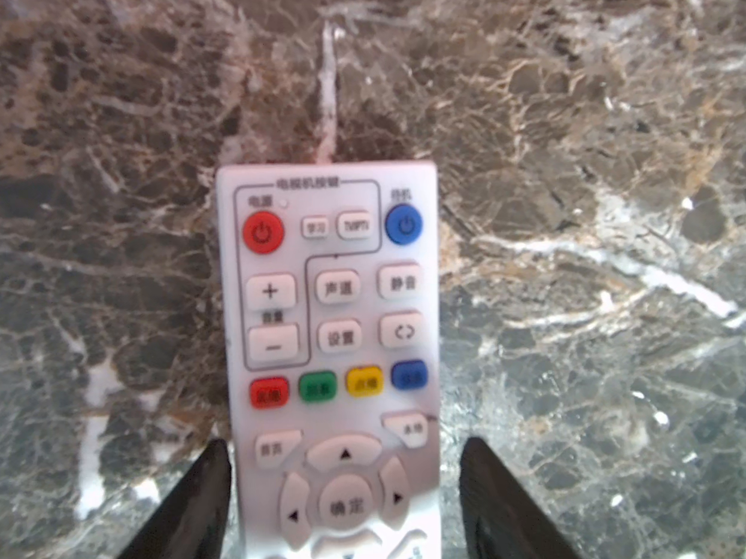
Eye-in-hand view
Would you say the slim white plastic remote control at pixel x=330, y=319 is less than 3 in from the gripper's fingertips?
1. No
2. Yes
2. Yes
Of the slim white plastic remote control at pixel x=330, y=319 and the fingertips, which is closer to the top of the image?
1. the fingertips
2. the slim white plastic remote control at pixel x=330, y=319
2. the slim white plastic remote control at pixel x=330, y=319
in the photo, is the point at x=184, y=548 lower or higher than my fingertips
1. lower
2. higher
1. lower
